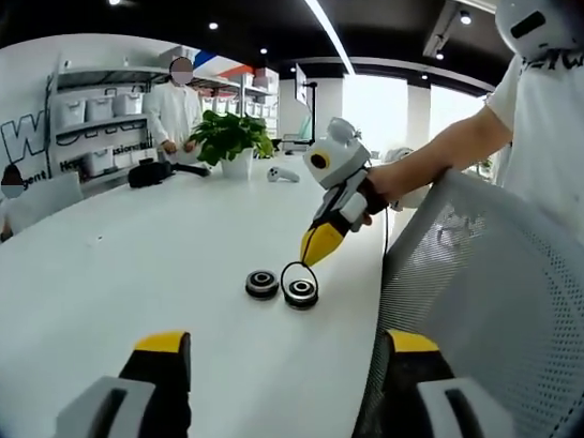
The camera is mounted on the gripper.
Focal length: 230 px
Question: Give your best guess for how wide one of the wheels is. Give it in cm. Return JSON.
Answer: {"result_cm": 4.2}

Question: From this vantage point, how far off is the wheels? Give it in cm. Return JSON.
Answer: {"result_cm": 27.9}

